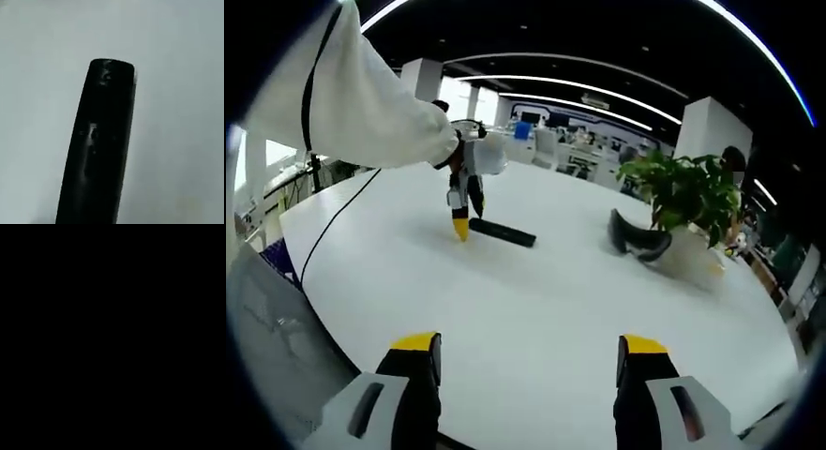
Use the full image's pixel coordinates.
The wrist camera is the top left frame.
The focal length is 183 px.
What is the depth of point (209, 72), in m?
0.162
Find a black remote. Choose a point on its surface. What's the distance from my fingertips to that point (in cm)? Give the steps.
Where the fingertips would meet: pixel (96, 210), depth: about 12.4 cm
Black remote: pixel (96, 162), depth: about 12.7 cm
Ahead = object depth - fingertip depth = 12.7 - 12.4 = 0.3 cm
Right of the fingertips: about 0.0 cm
Down from the fingertips: about -3.5 cm
Distance = sqrt(ahead^2 + right^2 + down^2) = sqrt(0.3^2 + 0.0^2 + (-3.5)^2) = 3.5 cm
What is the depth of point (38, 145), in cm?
14.3
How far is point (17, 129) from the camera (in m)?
0.146
